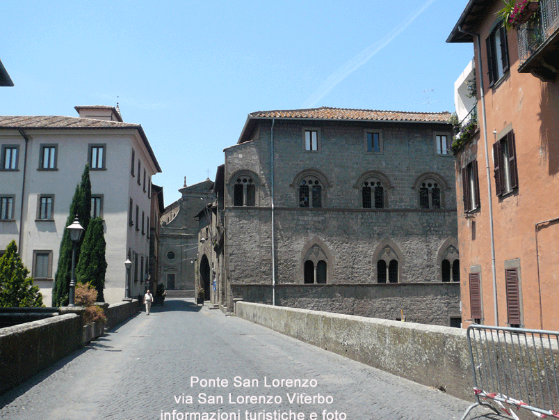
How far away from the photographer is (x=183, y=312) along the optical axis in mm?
36476

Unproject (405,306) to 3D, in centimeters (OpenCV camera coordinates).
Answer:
(762, 583, 3436)

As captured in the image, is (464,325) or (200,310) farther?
(200,310)

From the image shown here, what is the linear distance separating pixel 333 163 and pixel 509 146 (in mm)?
21172

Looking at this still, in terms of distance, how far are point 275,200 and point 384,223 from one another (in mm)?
6872

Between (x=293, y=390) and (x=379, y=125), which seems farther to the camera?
(x=379, y=125)

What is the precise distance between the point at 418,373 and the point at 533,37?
24.6ft

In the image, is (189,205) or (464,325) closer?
(464,325)

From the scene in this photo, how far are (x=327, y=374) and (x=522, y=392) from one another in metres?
4.17

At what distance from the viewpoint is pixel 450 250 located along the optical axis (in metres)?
35.5

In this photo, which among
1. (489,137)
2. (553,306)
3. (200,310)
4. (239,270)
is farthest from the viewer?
(200,310)

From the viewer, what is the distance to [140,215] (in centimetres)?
4112

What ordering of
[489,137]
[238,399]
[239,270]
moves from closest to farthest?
[238,399] < [489,137] < [239,270]

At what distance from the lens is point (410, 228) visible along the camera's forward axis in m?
35.2

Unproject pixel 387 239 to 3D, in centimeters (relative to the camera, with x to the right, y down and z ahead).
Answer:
(663, 183, 3487)

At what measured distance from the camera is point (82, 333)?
14894mm

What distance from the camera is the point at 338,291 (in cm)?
3395

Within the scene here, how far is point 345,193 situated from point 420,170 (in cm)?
516

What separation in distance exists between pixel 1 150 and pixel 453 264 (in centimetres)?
2851

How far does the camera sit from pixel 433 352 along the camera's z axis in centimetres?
789

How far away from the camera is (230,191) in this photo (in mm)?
33976

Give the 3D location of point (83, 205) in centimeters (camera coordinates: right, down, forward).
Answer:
(-991, -22, 2936)

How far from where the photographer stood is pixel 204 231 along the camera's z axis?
181 ft
